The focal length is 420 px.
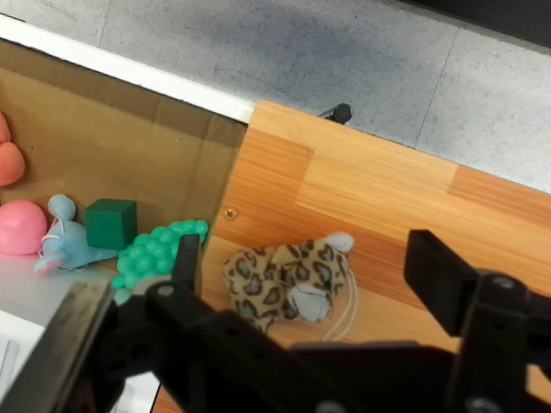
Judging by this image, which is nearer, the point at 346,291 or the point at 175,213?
the point at 346,291

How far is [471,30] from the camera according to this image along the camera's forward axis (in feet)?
2.42

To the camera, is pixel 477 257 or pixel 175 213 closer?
pixel 477 257

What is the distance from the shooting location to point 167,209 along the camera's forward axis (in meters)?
0.31

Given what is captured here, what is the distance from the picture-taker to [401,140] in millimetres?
760

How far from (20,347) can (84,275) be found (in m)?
0.07

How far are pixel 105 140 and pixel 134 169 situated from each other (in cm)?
3.0

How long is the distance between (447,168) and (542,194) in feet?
0.15

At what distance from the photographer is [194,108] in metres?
0.29

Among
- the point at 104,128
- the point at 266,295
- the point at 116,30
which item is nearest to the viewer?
the point at 266,295

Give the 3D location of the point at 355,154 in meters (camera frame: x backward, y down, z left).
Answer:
(-0.212, -0.026, -0.039)

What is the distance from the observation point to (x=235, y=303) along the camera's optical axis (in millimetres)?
205

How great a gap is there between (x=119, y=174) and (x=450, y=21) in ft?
2.15

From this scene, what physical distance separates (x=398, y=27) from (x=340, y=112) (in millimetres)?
469

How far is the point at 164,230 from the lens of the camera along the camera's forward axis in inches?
11.97

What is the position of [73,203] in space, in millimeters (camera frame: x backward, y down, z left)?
(-316, -2, 157)

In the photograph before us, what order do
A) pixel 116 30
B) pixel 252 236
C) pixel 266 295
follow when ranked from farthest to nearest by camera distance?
pixel 116 30 → pixel 252 236 → pixel 266 295

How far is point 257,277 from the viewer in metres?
0.20

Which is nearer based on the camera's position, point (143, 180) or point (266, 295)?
point (266, 295)

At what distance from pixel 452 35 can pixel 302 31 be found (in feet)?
0.82

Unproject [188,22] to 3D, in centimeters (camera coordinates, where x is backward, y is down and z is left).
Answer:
(-74.4, -33.0, 15.6)

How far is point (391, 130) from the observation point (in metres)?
0.76

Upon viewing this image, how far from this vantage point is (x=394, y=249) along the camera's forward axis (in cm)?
21.7
